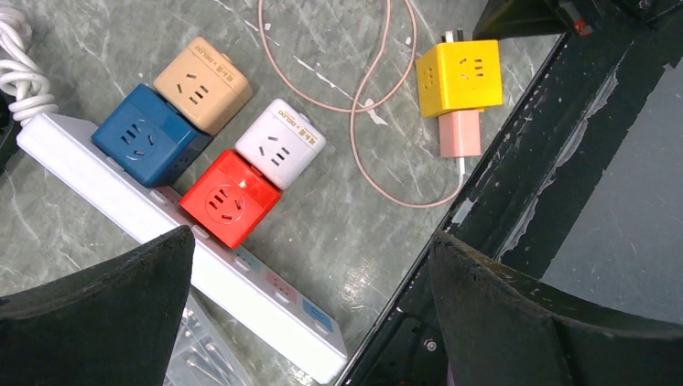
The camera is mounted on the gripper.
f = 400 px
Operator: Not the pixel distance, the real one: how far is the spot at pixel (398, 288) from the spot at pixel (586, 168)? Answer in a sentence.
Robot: They're about 24.4 cm apart.
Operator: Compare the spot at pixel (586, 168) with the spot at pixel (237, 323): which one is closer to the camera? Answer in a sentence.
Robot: The closer one is the spot at pixel (237, 323).
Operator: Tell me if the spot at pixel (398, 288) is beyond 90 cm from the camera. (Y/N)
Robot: N.
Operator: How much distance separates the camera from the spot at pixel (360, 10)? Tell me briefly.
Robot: About 39.7 cm from the camera.
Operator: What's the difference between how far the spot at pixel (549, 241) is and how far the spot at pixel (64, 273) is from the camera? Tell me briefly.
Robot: Around 7.9 cm deeper.
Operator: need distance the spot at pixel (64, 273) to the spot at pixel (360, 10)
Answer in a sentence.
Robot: They're about 37.7 cm apart.
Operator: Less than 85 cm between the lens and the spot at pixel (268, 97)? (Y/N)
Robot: Y.
